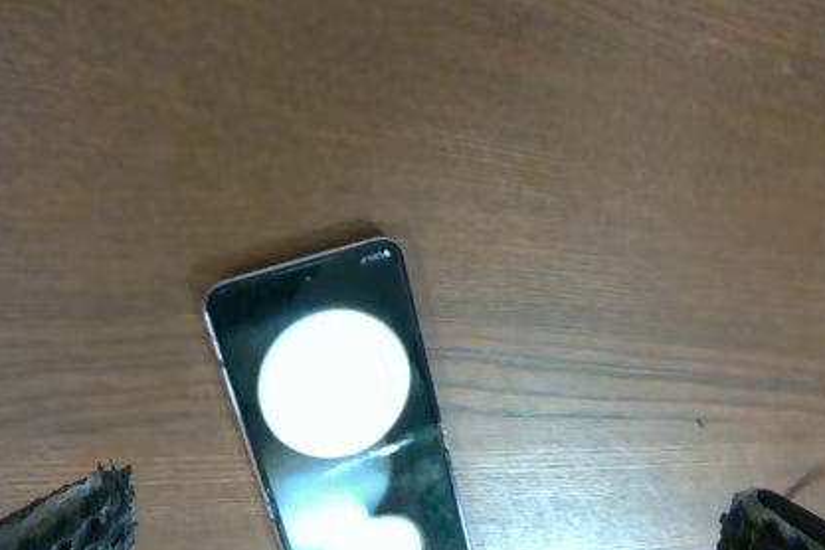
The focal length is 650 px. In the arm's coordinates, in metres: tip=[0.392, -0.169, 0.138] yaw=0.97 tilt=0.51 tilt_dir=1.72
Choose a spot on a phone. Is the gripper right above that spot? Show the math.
Phone: pixel (309, 319)
Spot straight below the gripper: (284, 341)
Gap right in the picture ≈ 0.009 m
Gap up in the picture ≈ 0.008 m
Picture right, in the arm's axes = (cos(yaw), sin(yaw)) = (cos(0.97), sin(0.97)) = (0.565, 0.825)
Picture up, in the arm's axes = (-sin(yaw), cos(yaw)) = (-0.825, 0.565)
Move = gap right × picture right + gap up × picture up = 0.009 × (0.565, 0.825) + 0.008 × (-0.825, 0.565) = (-0.002, 0.012) m
Goal = tip + move = (0.392, -0.169) + (-0.002, 0.012) = (0.390, -0.157) m
Distance to move = √((-0.002)² + 0.012²) = 0.012 m
Lined up (within 0.02 m)? 0.012 < 0.02, so yes
